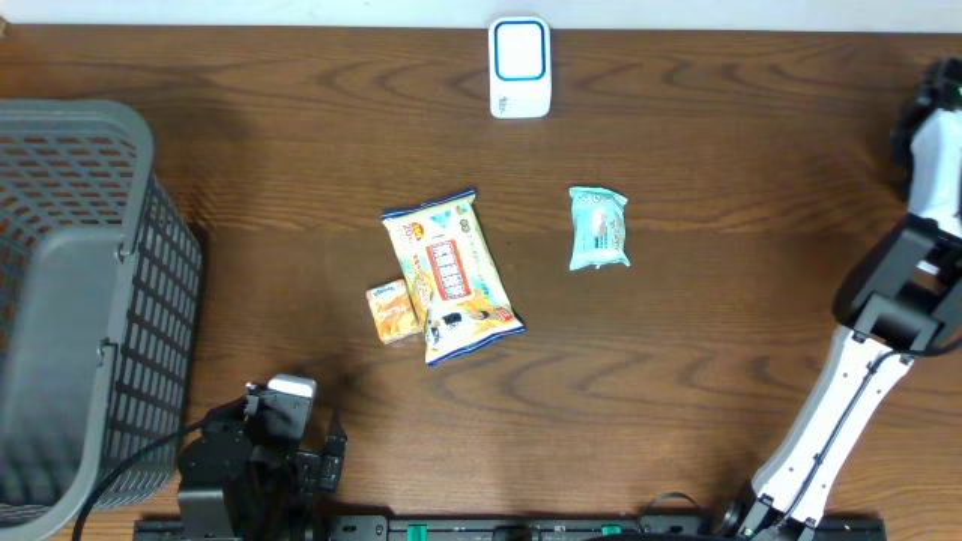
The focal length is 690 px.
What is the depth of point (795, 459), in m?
0.682
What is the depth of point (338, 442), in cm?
68.2
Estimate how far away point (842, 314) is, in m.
0.673
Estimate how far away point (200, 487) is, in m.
0.516
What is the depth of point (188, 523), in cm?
52.5
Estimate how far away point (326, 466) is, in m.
0.689
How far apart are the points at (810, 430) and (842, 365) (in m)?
0.071
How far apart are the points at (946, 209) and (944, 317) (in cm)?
10.0
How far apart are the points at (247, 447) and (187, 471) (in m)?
0.047
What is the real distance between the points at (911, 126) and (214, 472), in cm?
81.0
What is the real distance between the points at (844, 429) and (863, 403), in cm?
3.1
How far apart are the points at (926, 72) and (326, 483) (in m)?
0.851
